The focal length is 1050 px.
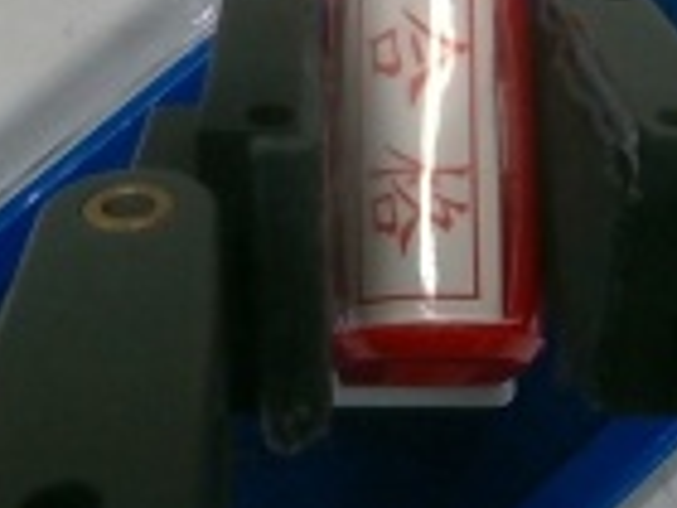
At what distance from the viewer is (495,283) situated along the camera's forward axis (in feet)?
0.332

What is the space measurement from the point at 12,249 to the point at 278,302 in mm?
69

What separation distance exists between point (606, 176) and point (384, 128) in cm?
2.5

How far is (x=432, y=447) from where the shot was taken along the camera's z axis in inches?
5.39

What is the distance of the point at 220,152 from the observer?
0.278 feet

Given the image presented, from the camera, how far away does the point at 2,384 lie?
0.208ft

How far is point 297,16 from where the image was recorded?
101 millimetres

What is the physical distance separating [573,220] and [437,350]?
18 millimetres

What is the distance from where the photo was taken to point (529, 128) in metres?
0.105

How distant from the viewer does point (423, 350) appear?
101 mm

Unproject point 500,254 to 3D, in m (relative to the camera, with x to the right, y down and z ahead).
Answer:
(0.016, 0.000, 0.102)

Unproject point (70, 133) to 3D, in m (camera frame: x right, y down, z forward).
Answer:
(-0.042, -0.019, 0.163)

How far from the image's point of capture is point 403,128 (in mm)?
102

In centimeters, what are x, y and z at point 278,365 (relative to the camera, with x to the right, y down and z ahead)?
(-0.5, 0.9, 9.0)

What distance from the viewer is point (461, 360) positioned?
4.03 inches
